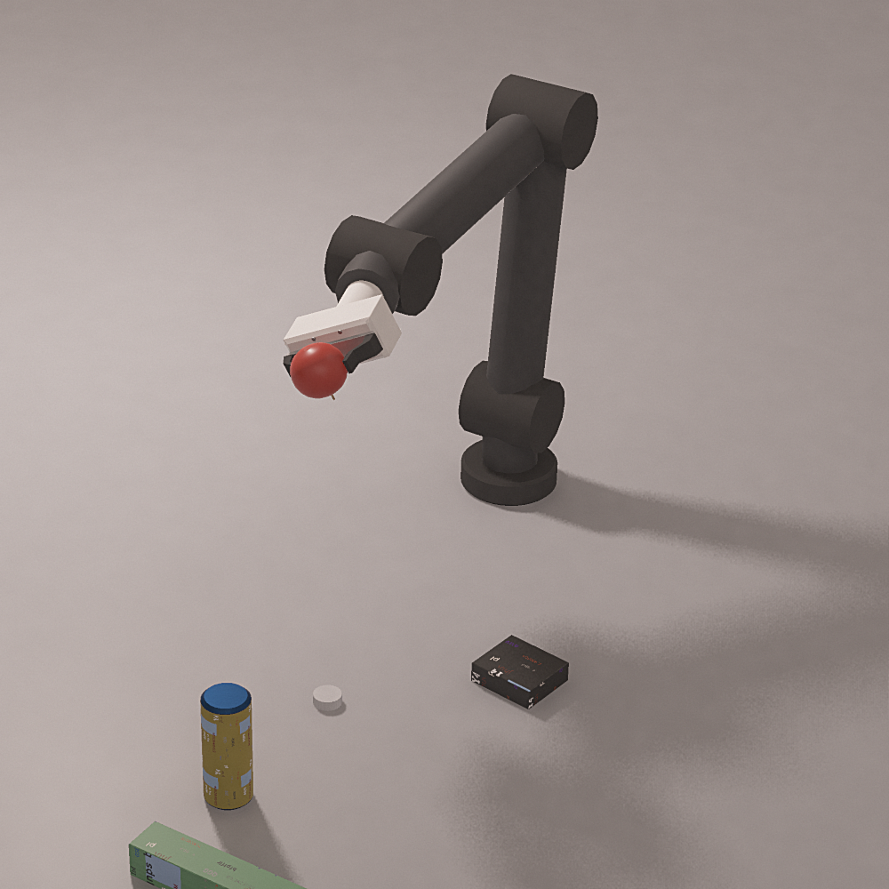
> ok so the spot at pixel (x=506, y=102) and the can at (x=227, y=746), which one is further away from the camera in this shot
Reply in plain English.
Of the spot at pixel (x=506, y=102) and the can at (x=227, y=746), the one farther from the camera is the spot at pixel (x=506, y=102).
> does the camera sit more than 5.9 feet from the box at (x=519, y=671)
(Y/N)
Y
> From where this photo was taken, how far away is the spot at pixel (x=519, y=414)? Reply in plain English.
Measured from the camera, the spot at pixel (x=519, y=414) is 10.0 feet away.
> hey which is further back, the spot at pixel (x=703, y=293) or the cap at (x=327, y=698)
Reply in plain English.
When the spot at pixel (x=703, y=293) and the cap at (x=327, y=698) are compared by camera distance, the farther is the spot at pixel (x=703, y=293).
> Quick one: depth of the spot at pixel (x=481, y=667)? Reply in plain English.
Measured from the camera, the spot at pixel (x=481, y=667) is 9.0 feet away.
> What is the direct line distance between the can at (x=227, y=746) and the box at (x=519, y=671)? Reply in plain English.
The estimated distance from the box at (x=519, y=671) to the can at (x=227, y=746) is 1.3 feet.
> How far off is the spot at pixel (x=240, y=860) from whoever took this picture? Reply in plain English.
The estimated depth of the spot at pixel (x=240, y=860) from the camera is 8.0 feet.
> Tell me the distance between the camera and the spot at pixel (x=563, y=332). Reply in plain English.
From the viewpoint of this photo, the spot at pixel (x=563, y=332) is 11.5 feet away.
